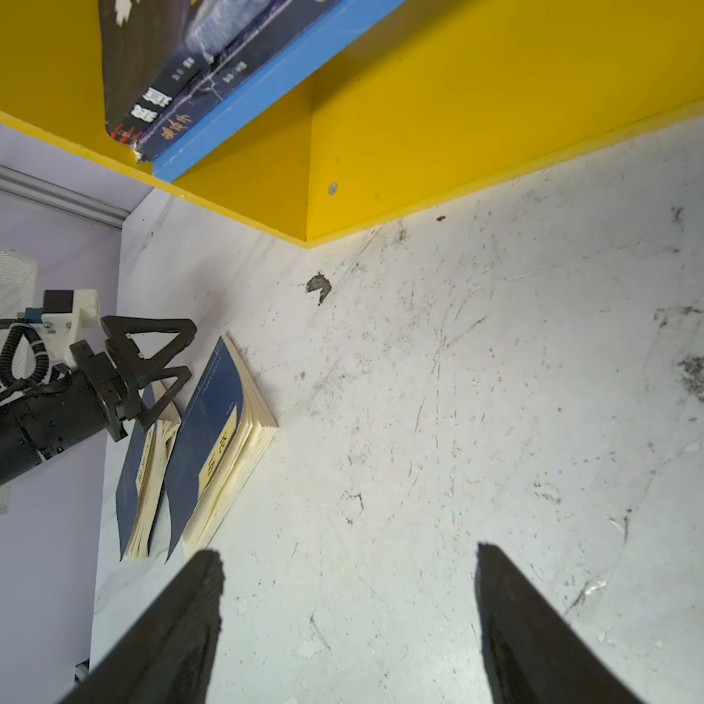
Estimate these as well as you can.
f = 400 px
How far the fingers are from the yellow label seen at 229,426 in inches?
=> 11.7 inches.
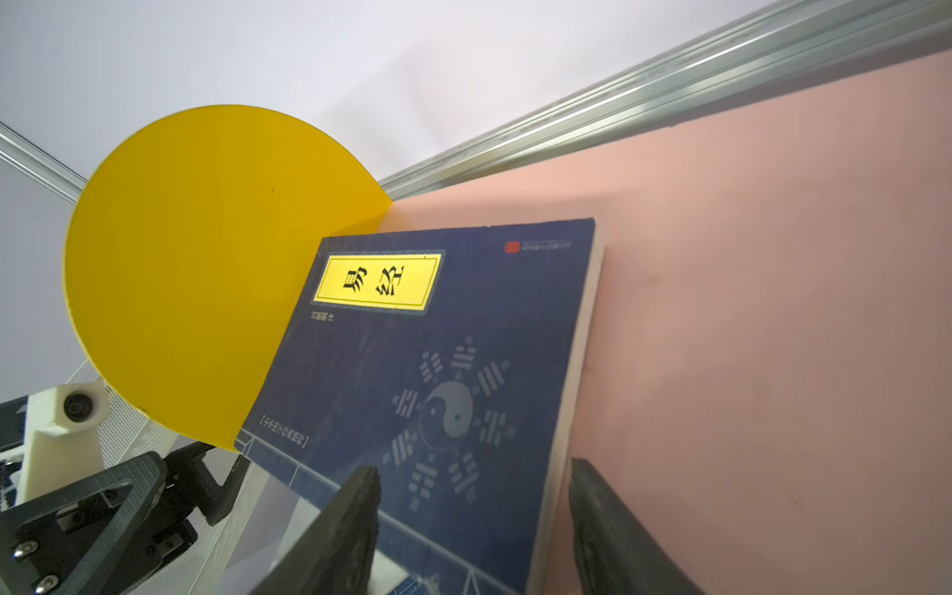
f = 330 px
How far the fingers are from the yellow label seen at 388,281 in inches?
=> 4.5 inches.
